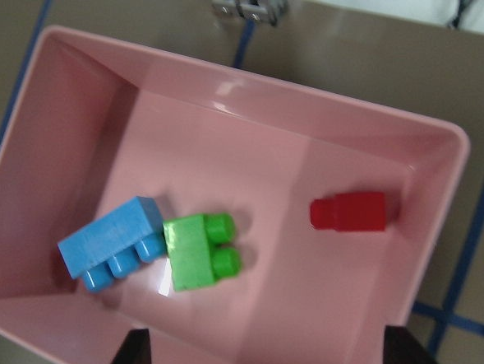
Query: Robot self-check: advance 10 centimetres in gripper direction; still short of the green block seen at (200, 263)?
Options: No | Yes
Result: Yes
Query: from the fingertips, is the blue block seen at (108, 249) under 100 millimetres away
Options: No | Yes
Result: No
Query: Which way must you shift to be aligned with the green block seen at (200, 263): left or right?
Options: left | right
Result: left
